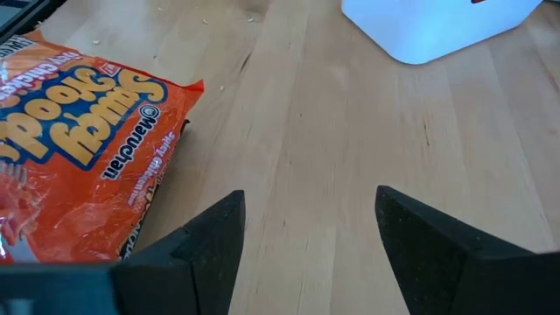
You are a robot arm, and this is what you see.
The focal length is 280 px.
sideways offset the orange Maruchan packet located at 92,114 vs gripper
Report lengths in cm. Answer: left: 10.8 centimeters
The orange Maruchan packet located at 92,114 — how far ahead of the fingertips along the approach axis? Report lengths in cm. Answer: 4.8 centimeters
